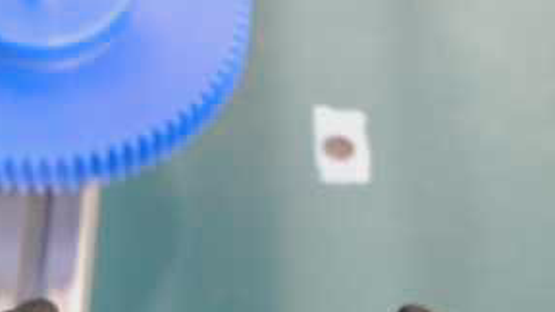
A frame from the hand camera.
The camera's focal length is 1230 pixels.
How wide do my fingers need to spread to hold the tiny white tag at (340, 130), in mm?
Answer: Approximately 19mm.
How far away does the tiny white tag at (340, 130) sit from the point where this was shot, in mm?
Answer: Approximately 432mm.
